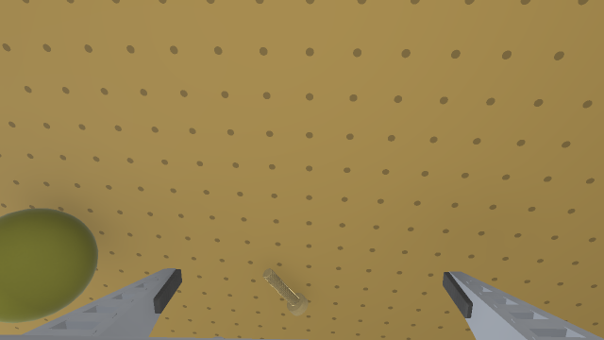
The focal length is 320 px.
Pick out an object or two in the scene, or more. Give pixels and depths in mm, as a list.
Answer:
- ball [42,263]: 112 mm
- bolt [293,298]: 150 mm

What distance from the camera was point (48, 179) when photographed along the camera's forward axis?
129 mm

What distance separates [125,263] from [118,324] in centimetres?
8.2

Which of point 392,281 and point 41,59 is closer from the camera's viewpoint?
point 41,59

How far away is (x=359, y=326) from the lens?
169mm

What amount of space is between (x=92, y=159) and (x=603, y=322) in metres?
0.234

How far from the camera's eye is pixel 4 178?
5.16 inches

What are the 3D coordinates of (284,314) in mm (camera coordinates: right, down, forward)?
(-9, 76, 169)

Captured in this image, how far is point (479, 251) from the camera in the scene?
13.0cm

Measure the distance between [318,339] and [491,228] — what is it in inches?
4.44

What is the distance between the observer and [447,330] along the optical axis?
0.164 m

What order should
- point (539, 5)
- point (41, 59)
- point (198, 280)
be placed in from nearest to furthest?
point (539, 5) → point (41, 59) → point (198, 280)

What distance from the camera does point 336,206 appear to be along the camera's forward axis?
12.3 centimetres

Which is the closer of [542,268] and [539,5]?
[539,5]

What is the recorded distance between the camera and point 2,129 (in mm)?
117

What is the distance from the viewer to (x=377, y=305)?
15.7 cm

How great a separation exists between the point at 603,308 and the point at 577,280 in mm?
26

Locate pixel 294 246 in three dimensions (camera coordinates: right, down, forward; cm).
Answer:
(-0.3, 3.3, 13.9)
